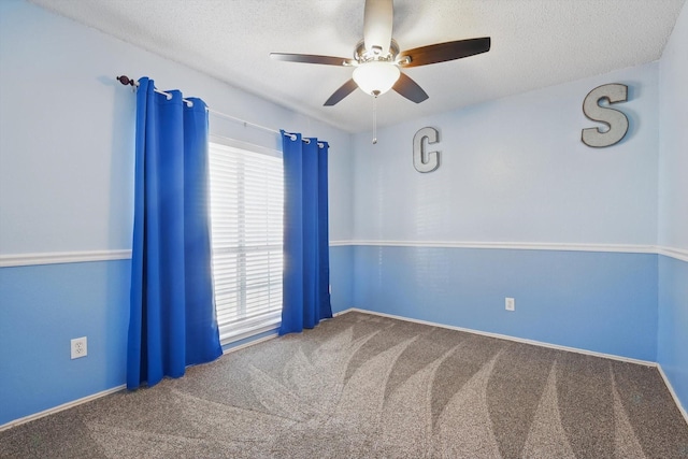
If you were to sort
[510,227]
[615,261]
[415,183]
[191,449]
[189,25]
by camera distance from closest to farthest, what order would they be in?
1. [191,449]
2. [189,25]
3. [615,261]
4. [510,227]
5. [415,183]

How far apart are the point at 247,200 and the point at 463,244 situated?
2171 millimetres

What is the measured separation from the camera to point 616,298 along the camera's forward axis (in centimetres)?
253

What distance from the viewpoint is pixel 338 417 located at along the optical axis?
5.79 feet

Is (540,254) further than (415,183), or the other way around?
(415,183)

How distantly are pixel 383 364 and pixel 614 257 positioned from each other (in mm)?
2023

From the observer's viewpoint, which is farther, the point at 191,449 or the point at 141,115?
the point at 141,115

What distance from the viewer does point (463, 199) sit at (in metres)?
3.28

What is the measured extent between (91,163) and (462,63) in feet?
8.64

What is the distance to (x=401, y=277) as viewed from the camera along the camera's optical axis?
3.70 metres

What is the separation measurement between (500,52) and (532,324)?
89.7 inches

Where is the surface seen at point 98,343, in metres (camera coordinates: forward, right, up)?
(1.97, -1.52, -0.70)

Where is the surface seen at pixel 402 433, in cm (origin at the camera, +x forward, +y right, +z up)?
(162, 30, -104)

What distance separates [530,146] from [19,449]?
3945mm

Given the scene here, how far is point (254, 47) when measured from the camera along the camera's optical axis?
219cm

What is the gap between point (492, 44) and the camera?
7.11 ft

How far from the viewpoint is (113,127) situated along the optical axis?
2061 mm

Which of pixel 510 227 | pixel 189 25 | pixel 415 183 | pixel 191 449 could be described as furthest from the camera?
pixel 415 183

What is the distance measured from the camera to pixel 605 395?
1978mm

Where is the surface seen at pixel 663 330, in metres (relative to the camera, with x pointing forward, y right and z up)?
(2.23, 2.23, -0.71)

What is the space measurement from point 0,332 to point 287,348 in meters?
1.78

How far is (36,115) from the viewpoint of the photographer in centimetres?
177

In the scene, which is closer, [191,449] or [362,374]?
[191,449]
